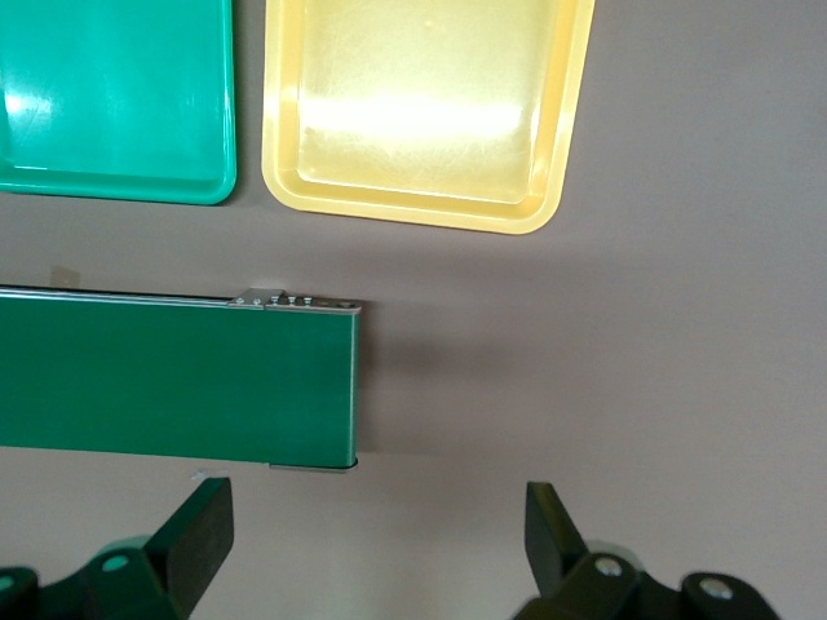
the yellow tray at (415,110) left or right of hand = right
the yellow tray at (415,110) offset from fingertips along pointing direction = 0.312 m
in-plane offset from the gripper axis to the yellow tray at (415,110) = 0.012 m right / 0.207 m up
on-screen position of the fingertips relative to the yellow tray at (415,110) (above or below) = below
